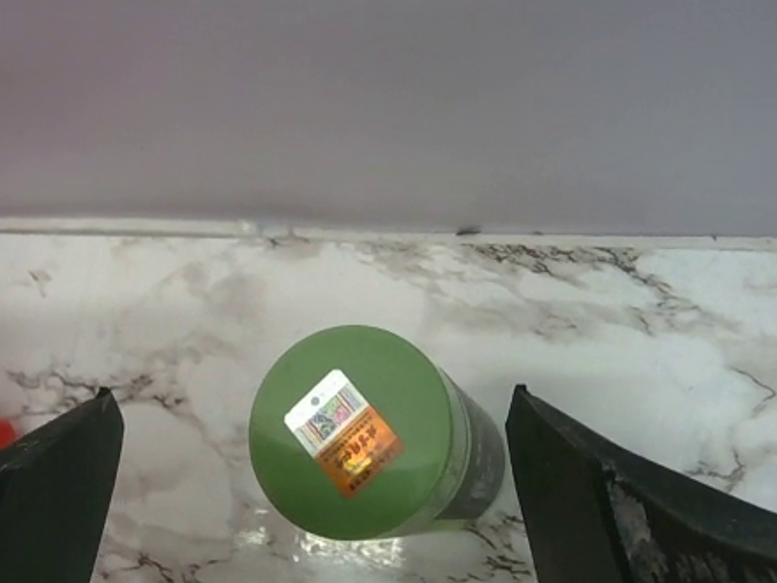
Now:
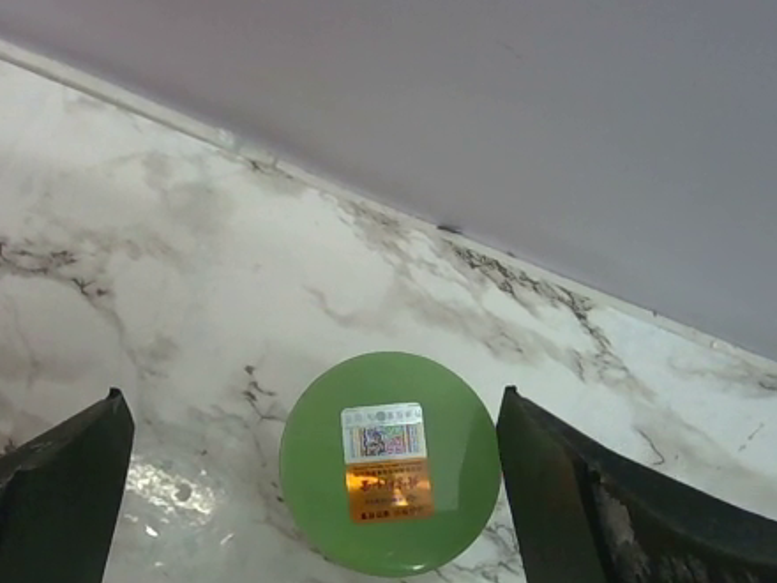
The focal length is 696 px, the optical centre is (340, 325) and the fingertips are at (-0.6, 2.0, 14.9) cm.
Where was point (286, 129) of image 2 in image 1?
[293, 199]
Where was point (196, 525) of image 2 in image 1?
out of view
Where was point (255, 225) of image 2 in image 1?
[287, 295]
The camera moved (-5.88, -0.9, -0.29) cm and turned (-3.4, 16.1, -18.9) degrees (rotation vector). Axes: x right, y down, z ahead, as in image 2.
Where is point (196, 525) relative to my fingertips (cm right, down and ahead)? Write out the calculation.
In image 1: out of view, so can't triangulate
Depth by eye ≈ 24.9 cm
Right of the camera = (x - centre x) × depth / focal length = (196 - 340) × 24.9 / 696 = -5.2 cm
Down from the camera = (y - centre y) × depth / focal length = (525 - 325) × 24.9 / 696 = 7.2 cm
Offset = (right, down, depth) - fingertips = (-5.2, 7.2, 24.9) - (-0.6, 2.0, 14.9) = (-4.6, 5.2, 10.0) cm
Between the fingers? no
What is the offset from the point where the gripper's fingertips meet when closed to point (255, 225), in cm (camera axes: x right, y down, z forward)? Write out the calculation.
In image 1: (287, 295)
Lens distortion: small
Without the rotation = (287, 295) rotated by (3.4, -16.1, 18.9) degrees = (104, 201)
Disparity in x = 104 - 255 = -151 px
Pixels from centre = 104 - 340 = -236 px
Depth = (focal length × move right - pixels from centre × move ahead) / disparity = (696 × (-5.88) - (-236) × (-0.29)) / (-151) = (-4092.48 - 68.44) / (-151) = -4160.92 / (-151) = 27.6 cm
Right of the camera = (x - centre x) × depth / focal length = (255 - 340) × 27.6 / 696 = -3.4 cm
Down from the camera = (y - centre y) × depth / focal length = (225 - 325) × 27.6 / 696 = -4.0 cm
Offset = (right, down, depth) - fingertips = (-3.4, -4.0, 27.6) - (-0.6, 2.0, 14.9) = (-2.8, -6.0, 12.7) cm
Between the fingers? no
